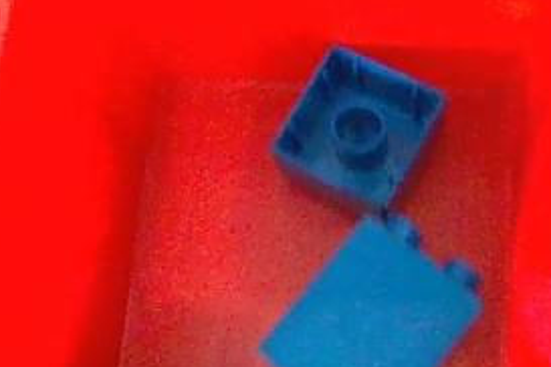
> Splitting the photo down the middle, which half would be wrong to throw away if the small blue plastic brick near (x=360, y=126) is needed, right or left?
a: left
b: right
b: right
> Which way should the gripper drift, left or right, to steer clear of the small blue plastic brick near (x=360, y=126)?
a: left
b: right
a: left
